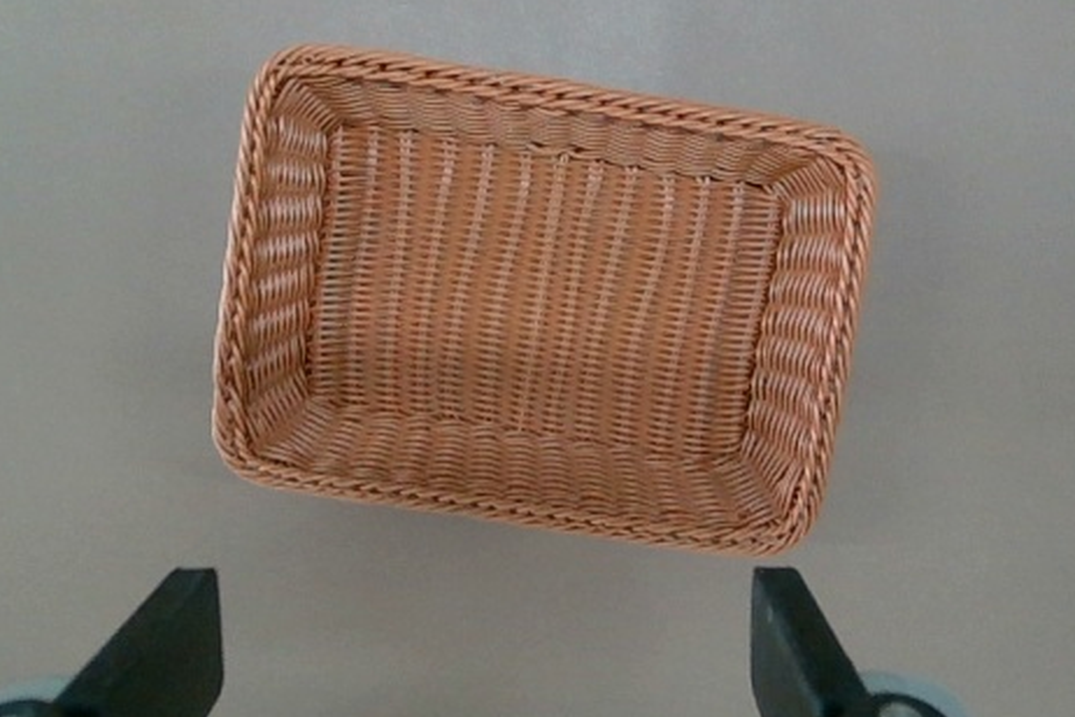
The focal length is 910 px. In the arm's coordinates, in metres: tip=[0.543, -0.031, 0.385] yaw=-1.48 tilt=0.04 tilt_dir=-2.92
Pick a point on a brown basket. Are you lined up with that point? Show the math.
Brown basket: at (529, 301)
Spot straight below the gripper: (525, 266)
Offset right in the picture ≈ 0.002 m
Offset up in the picture ≈ -0.021 m
Picture right, in the arm's axes = (cos(yaw), sin(yaw)) = (cos(-1.48), sin(-1.48)) = (0.091, -0.996)
Picture up, in the arm's axes = (-sin(yaw), cos(yaw)) = (0.996, 0.091)
Move = offset right × picture right + offset up × picture up = 0.002 × (0.091, -0.996) + (-0.021) × (0.996, 0.091) = (-0.021, -0.004) m
New position = tip + move = (0.543, -0.031) + (-0.021, -0.004) = (0.522, -0.035) m
Length of the move = √((-0.021)² + (-0.004)²) = 0.021 m
Lined up (within 0.02 m)? 0.021 ≥ 0.02, so no
